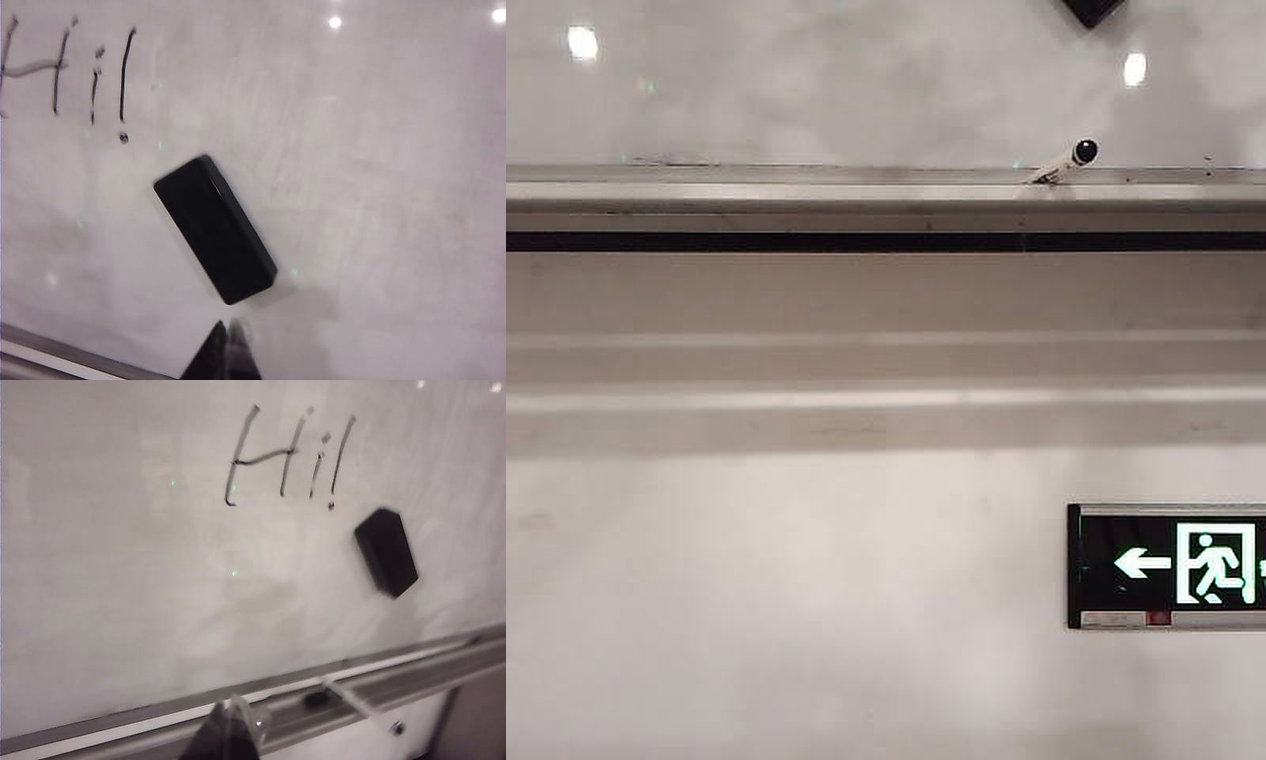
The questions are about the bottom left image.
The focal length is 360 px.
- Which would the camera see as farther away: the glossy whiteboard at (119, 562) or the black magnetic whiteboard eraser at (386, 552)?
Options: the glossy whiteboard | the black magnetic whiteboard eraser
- the black magnetic whiteboard eraser
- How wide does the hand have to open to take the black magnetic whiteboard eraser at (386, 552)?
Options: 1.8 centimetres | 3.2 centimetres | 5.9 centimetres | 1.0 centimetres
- 5.9 centimetres
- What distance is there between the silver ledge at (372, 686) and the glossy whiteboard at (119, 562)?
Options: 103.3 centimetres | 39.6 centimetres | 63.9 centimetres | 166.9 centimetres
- 39.6 centimetres
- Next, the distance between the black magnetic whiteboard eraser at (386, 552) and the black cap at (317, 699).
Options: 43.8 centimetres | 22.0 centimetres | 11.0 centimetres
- 22.0 centimetres
